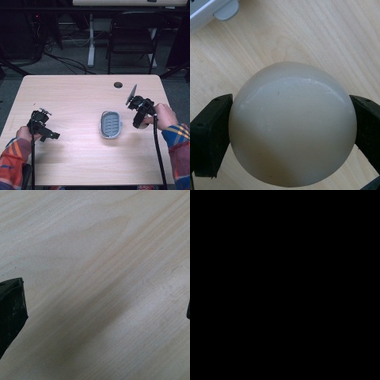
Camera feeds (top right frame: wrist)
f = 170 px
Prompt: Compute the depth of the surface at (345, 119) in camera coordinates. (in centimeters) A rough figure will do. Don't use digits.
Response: Eight centimetres.

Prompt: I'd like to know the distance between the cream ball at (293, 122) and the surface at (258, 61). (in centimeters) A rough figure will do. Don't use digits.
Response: Eleven centimetres.

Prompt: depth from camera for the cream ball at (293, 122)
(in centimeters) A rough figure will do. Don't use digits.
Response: Eight centimetres.

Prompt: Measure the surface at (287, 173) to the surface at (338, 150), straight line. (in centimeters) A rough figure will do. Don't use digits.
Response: Three centimetres.

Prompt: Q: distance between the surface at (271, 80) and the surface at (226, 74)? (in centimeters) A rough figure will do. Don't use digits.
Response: Twelve centimetres.

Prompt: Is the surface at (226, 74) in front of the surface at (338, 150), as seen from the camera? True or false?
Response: False.

